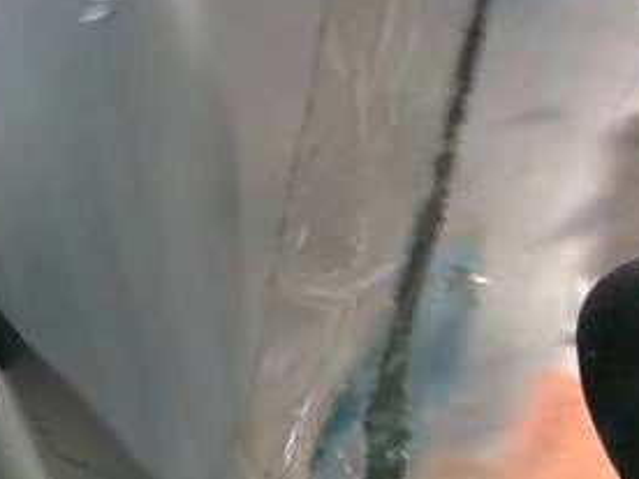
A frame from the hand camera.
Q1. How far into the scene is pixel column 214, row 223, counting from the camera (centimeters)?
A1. 8 cm

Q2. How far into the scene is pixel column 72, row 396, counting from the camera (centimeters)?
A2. 9 cm

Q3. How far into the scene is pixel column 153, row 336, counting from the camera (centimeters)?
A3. 8 cm

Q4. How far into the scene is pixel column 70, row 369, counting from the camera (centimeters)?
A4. 9 cm

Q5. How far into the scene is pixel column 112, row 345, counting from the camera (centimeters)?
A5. 8 cm

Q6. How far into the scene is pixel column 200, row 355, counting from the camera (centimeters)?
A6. 8 cm

